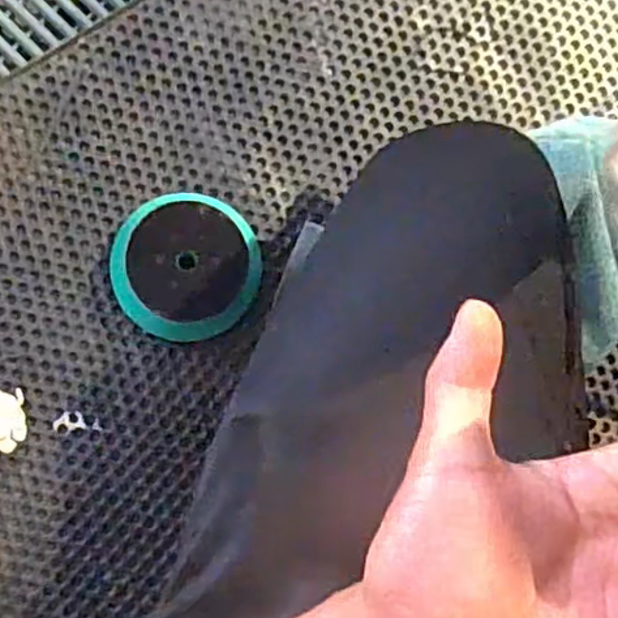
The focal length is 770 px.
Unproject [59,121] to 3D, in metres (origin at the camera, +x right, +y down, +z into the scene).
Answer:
(-0.167, -0.125, 0.495)

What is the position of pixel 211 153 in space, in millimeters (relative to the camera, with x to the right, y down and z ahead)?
(-67, -105, 518)

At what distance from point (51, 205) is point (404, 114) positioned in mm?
251

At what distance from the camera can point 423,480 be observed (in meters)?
0.260

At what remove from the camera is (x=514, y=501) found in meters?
0.263

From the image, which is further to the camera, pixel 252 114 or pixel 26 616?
pixel 252 114

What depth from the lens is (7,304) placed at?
47.7 centimetres

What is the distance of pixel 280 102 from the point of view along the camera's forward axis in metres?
0.529

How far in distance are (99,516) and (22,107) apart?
0.275m

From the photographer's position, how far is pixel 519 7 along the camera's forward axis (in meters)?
0.573

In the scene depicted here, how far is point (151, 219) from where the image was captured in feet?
1.565

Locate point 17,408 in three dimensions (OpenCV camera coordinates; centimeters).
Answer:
(-18.9, 6.5, 47.5)

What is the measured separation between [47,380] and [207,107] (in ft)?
0.698

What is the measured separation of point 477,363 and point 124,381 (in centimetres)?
28.0

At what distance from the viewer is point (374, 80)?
545mm

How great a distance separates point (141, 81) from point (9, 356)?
0.204m

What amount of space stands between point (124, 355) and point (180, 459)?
78 millimetres

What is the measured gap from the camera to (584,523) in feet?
0.907

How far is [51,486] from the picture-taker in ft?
1.560
